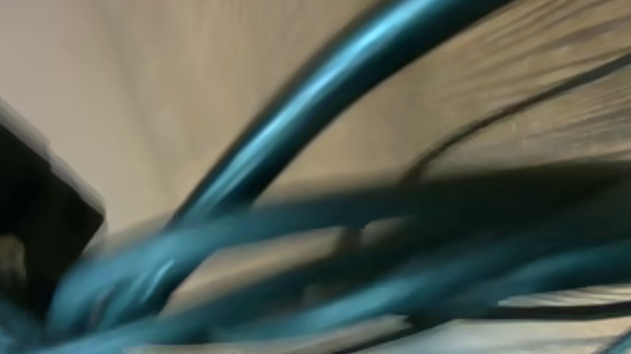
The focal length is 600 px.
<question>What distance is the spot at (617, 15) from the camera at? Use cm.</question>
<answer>It's roughly 20.8 centimetres from the lens.</answer>
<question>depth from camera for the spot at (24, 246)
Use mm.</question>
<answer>The spot at (24, 246) sits about 146 millimetres away.</answer>
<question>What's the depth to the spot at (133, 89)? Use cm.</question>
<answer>It's roughly 97.9 centimetres from the lens.</answer>
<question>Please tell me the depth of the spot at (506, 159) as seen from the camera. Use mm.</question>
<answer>It's 283 millimetres away.</answer>
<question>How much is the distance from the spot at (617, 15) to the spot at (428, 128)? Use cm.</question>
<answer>It's about 13.5 centimetres.</answer>
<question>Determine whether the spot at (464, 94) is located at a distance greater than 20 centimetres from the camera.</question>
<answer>yes</answer>
